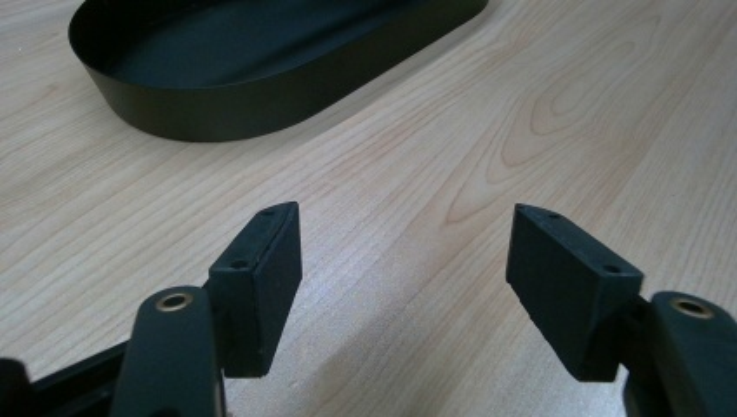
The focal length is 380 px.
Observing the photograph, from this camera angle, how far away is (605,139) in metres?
0.186

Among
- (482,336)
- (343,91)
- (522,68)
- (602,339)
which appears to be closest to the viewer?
(602,339)

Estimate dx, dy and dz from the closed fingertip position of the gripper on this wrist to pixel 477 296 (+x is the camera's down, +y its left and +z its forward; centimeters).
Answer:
(2.4, -3.0, 2.3)

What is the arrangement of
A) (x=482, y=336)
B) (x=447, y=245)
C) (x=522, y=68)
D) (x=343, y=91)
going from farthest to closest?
1. (x=522, y=68)
2. (x=343, y=91)
3. (x=447, y=245)
4. (x=482, y=336)

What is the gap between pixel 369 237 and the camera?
0.498ft

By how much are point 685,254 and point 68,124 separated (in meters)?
0.290

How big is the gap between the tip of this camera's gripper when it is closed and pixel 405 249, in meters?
0.036

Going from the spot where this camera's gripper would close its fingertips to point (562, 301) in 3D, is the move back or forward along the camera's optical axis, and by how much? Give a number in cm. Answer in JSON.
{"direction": "back", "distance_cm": 3.8}

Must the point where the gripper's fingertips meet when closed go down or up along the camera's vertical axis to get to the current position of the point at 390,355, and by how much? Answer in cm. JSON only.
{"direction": "down", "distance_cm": 4.1}

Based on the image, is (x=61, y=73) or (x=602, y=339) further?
(x=61, y=73)

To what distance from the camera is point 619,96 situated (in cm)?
20.7

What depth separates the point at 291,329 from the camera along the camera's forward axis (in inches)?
5.09

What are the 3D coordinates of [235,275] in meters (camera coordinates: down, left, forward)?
(0.012, 0.023, 0.065)

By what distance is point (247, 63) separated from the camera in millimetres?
223

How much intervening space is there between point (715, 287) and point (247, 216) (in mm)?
181

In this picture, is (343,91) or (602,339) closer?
(602,339)

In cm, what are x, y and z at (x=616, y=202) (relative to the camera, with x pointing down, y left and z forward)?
(-0.3, -10.7, 16.2)

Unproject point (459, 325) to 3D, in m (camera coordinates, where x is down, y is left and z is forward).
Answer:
(0.040, -0.031, 0.130)

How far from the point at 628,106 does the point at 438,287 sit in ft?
0.508

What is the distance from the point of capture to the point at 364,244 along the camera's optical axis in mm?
150

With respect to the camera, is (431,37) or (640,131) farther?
(431,37)

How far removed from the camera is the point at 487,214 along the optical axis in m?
0.158

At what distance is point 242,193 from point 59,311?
7.7 centimetres

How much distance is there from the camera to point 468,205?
16.1 centimetres

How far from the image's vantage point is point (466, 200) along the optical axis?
163mm

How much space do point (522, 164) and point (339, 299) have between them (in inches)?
4.17

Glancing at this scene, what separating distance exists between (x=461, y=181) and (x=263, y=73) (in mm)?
130
